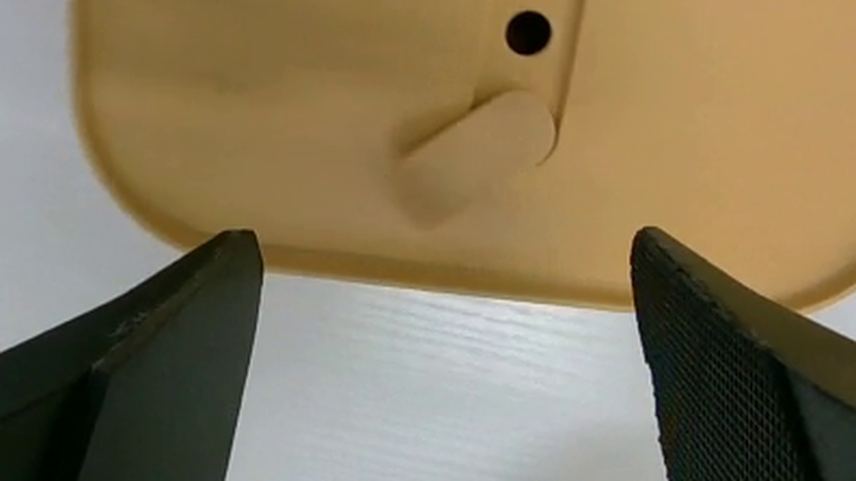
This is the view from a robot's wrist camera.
The lateral shift required before the jaws line up with the lid at (430, 48) is 0.2 cm left.
